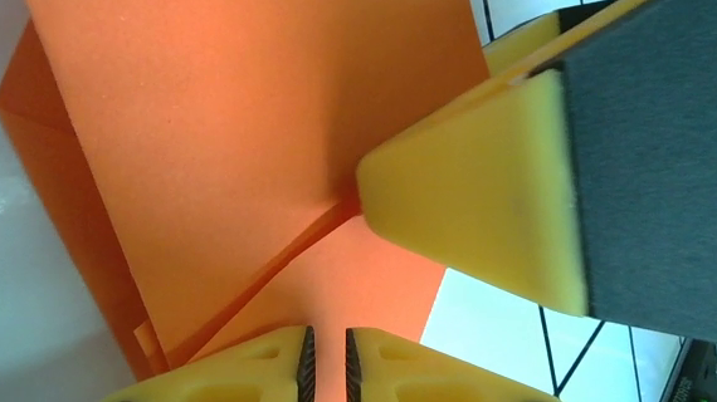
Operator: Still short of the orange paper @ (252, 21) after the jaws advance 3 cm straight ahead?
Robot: Nope
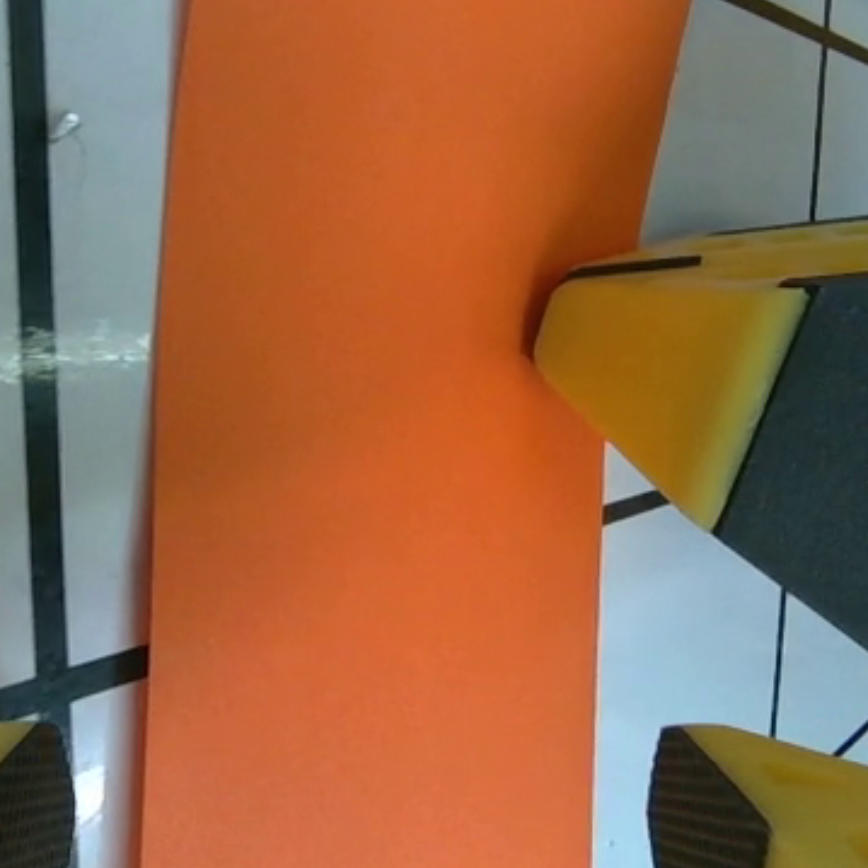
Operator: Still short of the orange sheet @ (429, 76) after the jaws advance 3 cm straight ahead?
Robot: Yep
